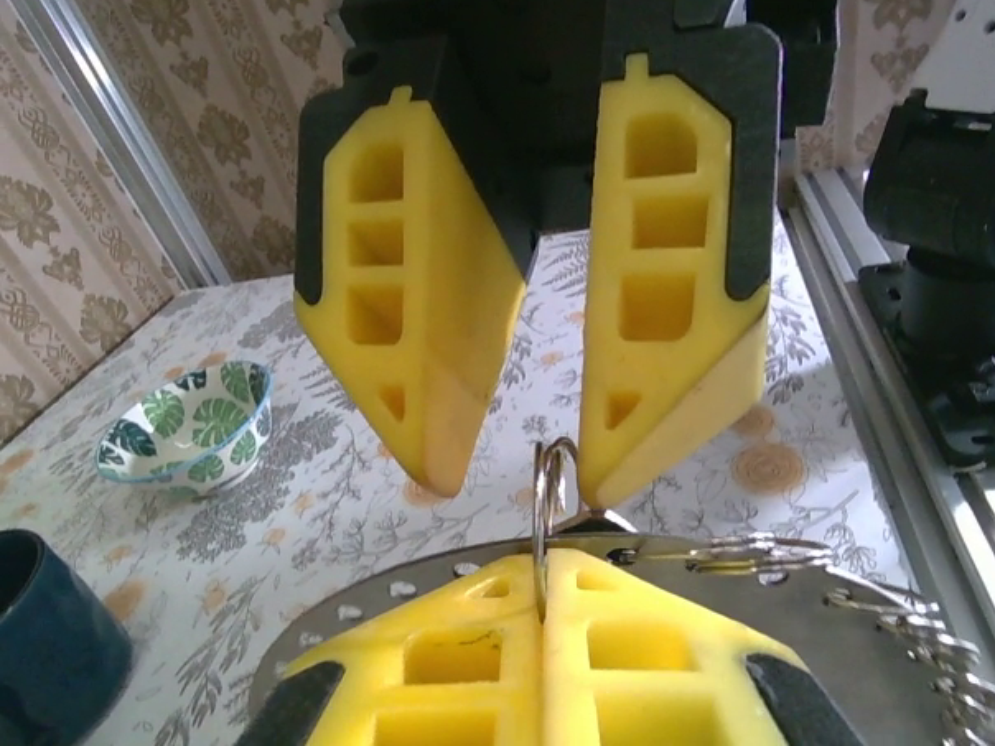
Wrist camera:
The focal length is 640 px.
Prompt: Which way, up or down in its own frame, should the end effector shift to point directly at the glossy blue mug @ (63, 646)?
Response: down

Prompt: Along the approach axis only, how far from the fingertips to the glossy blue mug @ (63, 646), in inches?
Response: 5.6 in

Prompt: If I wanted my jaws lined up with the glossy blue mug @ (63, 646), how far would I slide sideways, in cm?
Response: left: 22.7 cm

